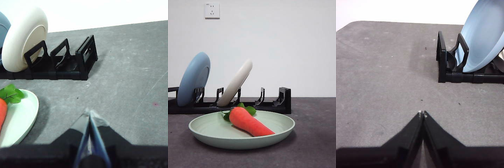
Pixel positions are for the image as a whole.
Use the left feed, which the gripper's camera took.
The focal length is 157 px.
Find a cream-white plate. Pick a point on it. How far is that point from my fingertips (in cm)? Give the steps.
Where the fingertips would meet: at (89, 113), depth ≈ 13.4 cm
Cream-white plate: at (24, 39), depth ≈ 38.3 cm
Ahead = object depth - fingertip depth = 38.3 - 13.4 = 24.9 cm
Right of the fingertips ≈ -15.8 cm
Down from the fingertips ≈ -13.3 cm
Straight-line distance = √(ahead² + right² + down²) = √(24.9² + (-15.8)² + (-13.3)²) = 32.4 cm
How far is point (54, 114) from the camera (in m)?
0.320
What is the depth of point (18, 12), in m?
0.809
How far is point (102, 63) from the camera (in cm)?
45.8
